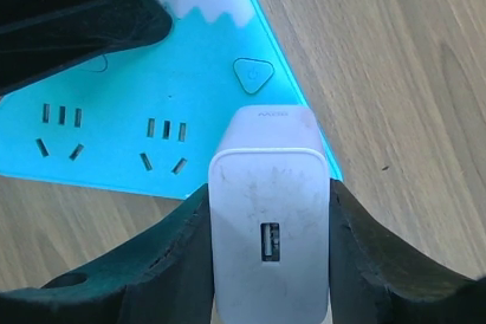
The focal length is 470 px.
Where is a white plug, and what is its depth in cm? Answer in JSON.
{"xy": [267, 169], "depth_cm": 12.1}
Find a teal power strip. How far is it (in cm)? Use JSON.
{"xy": [134, 121], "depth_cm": 18.7}
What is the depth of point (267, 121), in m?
0.149
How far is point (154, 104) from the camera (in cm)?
18.6
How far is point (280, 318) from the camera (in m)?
0.127
